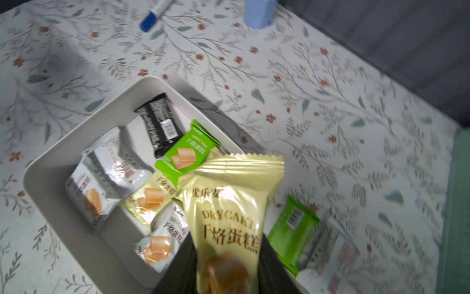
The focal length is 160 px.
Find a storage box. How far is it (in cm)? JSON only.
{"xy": [101, 250], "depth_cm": 18.9}
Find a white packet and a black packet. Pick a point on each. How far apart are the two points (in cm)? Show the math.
White packet: at (108, 153), depth: about 22.1 cm
Black packet: at (164, 132), depth: about 24.2 cm
Offset across the image: about 7.2 cm
Depth offset = 24.2 - 22.1 = 2.1 cm
Straight-line distance = sqrt(offset across the image^2 + depth offset^2) = sqrt(7.2^2 + 2.1^2) = 7.5 cm
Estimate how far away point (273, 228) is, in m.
0.222
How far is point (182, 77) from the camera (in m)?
0.300
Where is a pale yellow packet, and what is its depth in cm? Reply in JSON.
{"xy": [217, 218], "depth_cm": 6.9}
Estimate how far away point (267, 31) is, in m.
0.357
